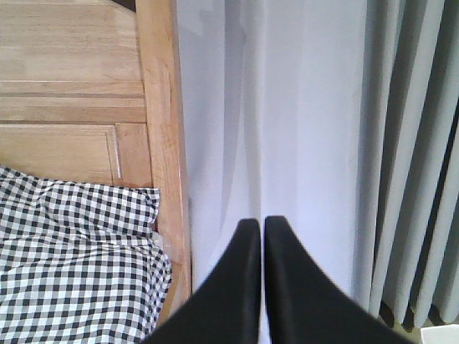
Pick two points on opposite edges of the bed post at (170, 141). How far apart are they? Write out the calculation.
Physical size ≈ 7.0 cm
Edges: (148, 143), (183, 141)
Size in the image = √((183 − 148)² + (143 − 141)²) = 35 px
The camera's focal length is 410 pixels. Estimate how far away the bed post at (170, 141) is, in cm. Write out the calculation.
Distance = focal length × physical size / size in the image = 410 × 7.0 / 35 = 82.0 cm
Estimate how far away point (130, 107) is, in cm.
81.9
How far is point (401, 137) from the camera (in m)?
1.036
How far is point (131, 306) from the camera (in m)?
0.667
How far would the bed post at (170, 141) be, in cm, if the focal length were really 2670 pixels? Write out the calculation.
Distance = focal length × physical size / size in the image = 2670 × 7.0 / 35 = 534.0 cm
